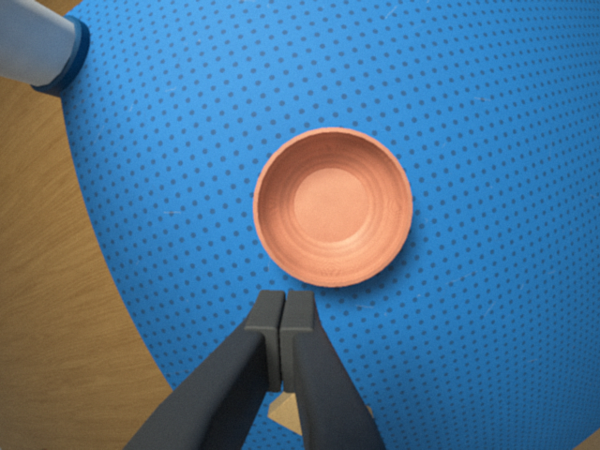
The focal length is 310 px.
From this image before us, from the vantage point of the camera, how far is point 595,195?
228 millimetres

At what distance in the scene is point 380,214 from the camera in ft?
0.758

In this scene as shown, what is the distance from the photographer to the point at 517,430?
0.272 meters

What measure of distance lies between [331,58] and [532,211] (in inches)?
9.20

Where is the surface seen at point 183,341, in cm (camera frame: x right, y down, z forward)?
(-11.3, 11.2, 26.6)

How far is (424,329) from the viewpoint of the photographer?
0.255m

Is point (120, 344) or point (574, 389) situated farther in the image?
point (120, 344)

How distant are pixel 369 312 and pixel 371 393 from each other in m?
0.092

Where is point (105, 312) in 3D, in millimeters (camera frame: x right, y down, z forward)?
(-945, 421, 1236)

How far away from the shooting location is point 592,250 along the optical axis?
0.775 feet

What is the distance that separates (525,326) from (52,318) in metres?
1.969

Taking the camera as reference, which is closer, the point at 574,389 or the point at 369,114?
the point at 369,114

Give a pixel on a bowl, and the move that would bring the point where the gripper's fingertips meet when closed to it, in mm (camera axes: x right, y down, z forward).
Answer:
(332,206), offset (30, -50, 128)

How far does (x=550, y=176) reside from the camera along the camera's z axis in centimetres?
22.9

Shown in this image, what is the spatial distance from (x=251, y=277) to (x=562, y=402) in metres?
0.459

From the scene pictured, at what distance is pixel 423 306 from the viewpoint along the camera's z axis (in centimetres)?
25.1

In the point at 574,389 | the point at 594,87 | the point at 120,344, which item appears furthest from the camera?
the point at 120,344

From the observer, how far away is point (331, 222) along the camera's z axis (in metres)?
0.241
